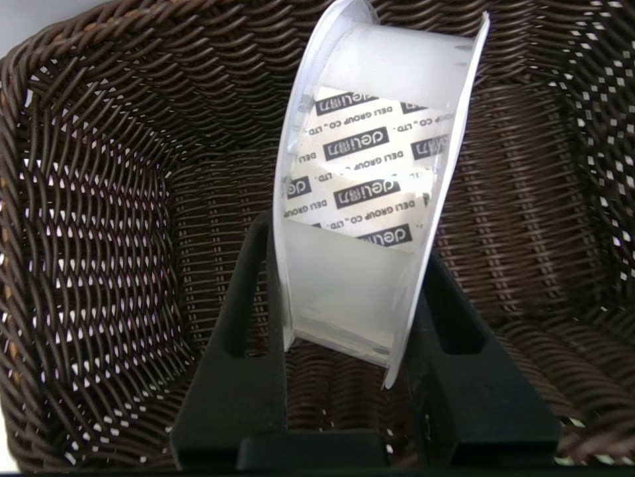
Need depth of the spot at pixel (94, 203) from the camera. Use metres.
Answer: About 0.215 m from the camera.
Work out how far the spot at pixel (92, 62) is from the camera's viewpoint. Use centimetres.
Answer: The spot at pixel (92, 62) sits about 19.1 cm away.
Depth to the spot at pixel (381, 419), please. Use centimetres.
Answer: About 16.0 cm.
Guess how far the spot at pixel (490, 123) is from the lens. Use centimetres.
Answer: The camera is 23.8 cm from the spot at pixel (490, 123).
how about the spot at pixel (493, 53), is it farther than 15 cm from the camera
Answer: yes
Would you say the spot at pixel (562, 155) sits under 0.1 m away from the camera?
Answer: no
